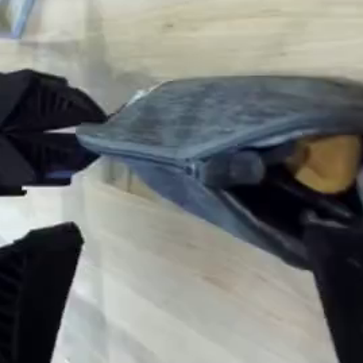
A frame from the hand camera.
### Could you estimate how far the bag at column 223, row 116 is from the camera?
25.1 cm or so.

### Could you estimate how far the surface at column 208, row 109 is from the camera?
26.7 cm or so.

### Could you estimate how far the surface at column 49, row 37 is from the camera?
56.4 cm or so.

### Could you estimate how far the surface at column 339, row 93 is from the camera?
23.6 cm or so.

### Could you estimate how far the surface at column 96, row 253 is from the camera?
51.3 cm or so.

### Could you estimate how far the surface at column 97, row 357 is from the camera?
52.4 cm or so.

